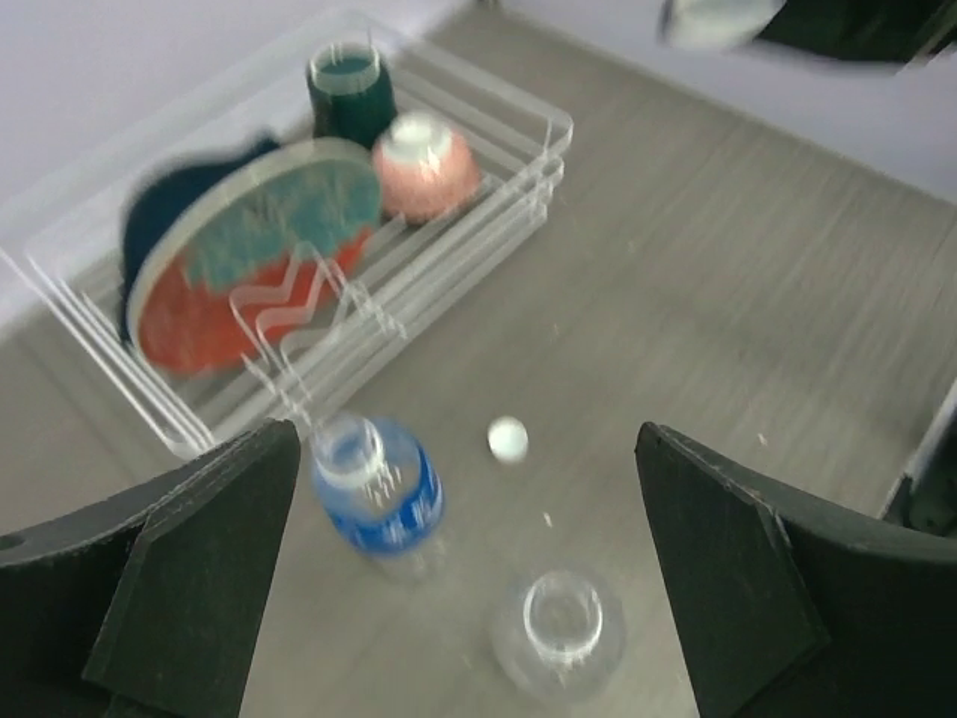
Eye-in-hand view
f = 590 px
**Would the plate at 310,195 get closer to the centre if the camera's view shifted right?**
no

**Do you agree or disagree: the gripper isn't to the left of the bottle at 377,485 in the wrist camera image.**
agree

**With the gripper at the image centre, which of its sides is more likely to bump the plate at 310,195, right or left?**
left

